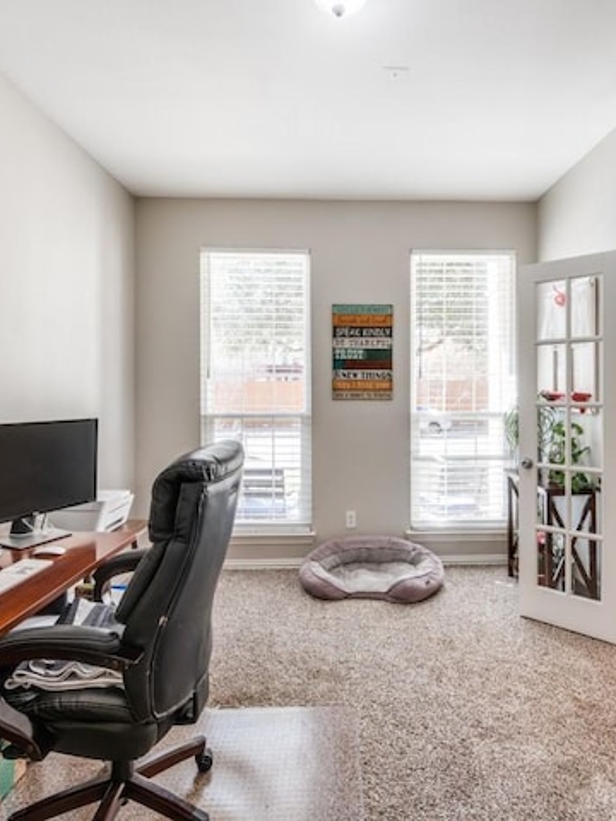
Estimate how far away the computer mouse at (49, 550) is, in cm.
205.2
